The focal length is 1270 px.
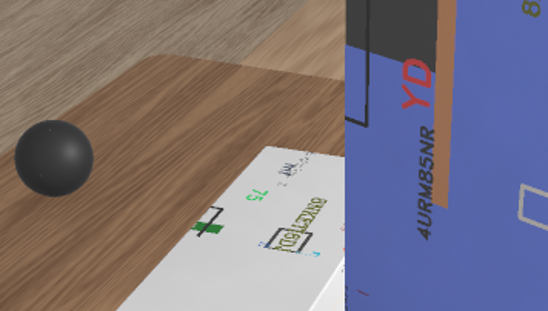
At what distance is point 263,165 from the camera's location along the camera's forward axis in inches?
22.93

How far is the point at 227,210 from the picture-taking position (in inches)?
21.41

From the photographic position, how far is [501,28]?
363mm

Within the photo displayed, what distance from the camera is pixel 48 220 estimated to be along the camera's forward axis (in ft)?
2.283

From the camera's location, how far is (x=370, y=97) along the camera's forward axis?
41.0 cm
